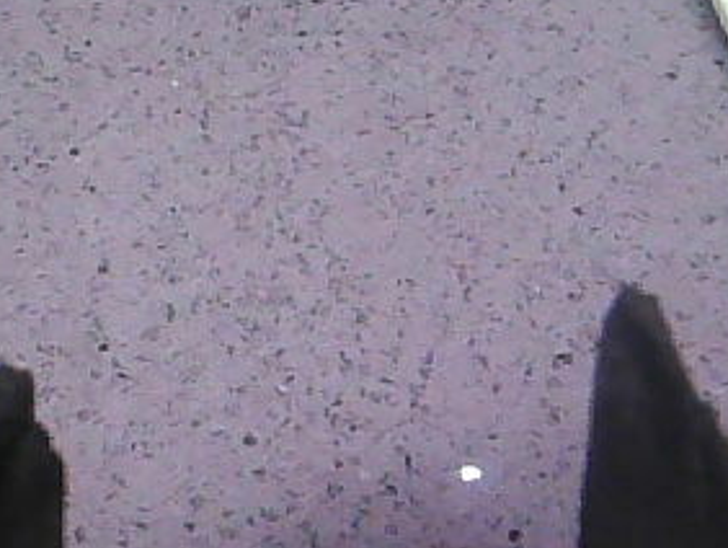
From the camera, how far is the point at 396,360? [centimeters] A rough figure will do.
29 centimeters
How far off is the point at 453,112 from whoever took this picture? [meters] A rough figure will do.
0.31 meters
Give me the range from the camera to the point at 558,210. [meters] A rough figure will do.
0.30 meters
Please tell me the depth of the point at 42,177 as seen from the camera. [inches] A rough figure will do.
12 inches
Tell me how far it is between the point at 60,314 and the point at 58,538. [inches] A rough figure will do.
7 inches
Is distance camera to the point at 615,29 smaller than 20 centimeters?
No
